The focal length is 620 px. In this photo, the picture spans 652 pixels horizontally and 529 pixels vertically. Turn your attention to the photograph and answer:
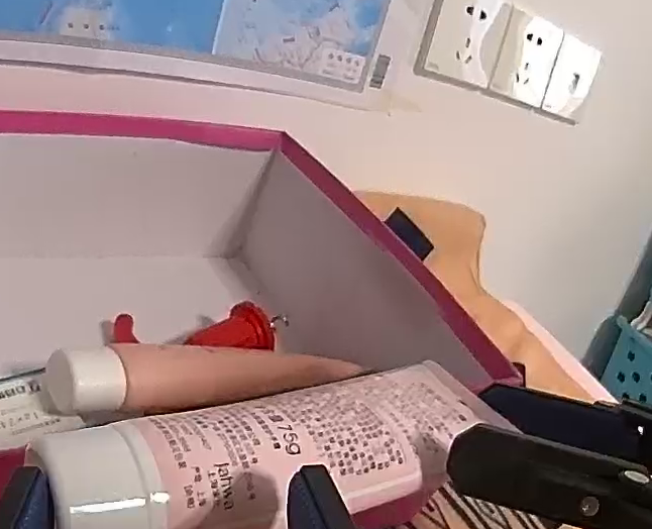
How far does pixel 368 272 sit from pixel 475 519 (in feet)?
0.51

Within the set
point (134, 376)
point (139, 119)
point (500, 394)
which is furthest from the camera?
point (139, 119)

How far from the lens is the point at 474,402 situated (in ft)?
0.62

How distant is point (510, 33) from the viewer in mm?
522

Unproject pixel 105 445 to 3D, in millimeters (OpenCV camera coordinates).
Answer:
(-44, 37, 115)

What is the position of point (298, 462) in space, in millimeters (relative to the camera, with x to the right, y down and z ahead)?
(-5, 45, 137)

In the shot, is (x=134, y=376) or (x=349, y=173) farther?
(x=349, y=173)

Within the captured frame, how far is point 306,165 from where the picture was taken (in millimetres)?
398

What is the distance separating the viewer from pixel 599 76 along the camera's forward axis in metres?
0.62

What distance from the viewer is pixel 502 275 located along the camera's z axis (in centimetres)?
71.2

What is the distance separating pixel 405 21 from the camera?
0.47 meters

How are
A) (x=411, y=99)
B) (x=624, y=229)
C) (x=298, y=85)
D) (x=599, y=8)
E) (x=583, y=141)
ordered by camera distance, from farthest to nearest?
(x=624, y=229) > (x=583, y=141) > (x=599, y=8) > (x=411, y=99) > (x=298, y=85)

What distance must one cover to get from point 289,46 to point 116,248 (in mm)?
190

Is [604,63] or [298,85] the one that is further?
[604,63]

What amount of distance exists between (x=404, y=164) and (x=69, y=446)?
0.47 m

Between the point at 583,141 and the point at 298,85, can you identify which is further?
the point at 583,141

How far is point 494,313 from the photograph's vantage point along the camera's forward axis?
56.3 cm

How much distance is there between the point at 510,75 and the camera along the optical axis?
54.7 centimetres

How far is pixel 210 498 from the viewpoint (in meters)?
0.12

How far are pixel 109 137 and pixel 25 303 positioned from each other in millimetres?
112

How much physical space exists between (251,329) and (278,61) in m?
0.20

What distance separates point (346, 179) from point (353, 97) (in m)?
0.07

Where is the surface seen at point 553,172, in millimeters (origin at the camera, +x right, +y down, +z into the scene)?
(260, -105, 665)
